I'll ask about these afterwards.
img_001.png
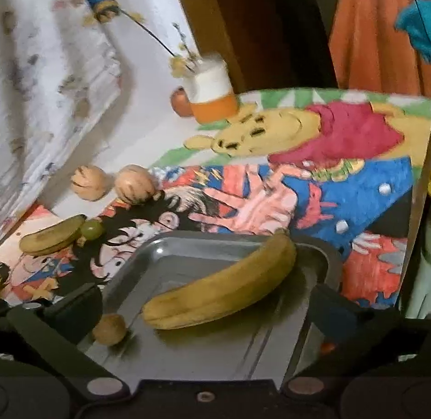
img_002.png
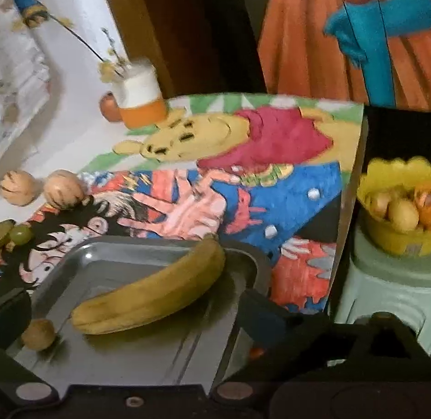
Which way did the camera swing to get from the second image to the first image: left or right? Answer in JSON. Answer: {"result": "left"}
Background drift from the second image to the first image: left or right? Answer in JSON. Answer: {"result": "right"}
